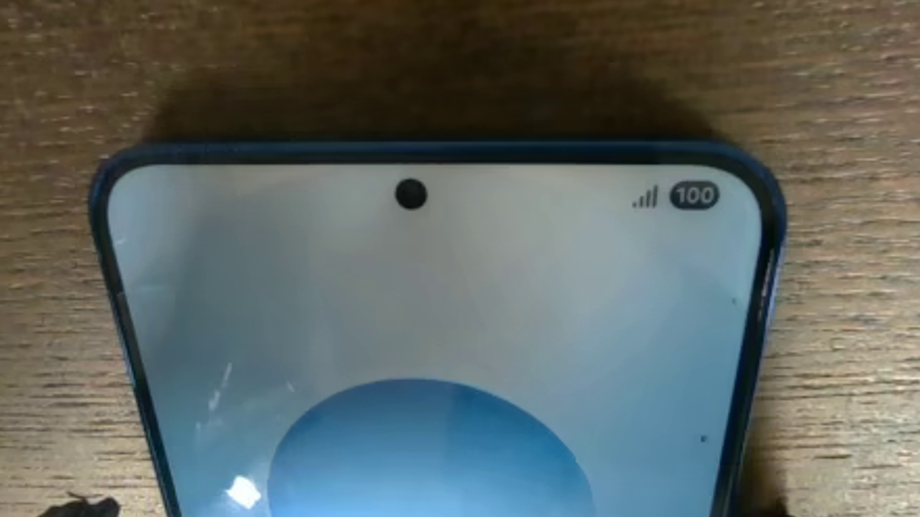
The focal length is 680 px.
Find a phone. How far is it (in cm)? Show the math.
Location: (445, 324)
Edges: (140, 410), (747, 410)
Size in the image = 747 − 140 = 607 px
Actual size ≈ 7.7 cm
Depth = focal length × actual size / size in the image = 680 × 7.7 / 607 = 8.6 cm
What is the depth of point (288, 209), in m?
0.075
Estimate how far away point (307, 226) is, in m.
0.076
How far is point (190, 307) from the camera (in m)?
0.082
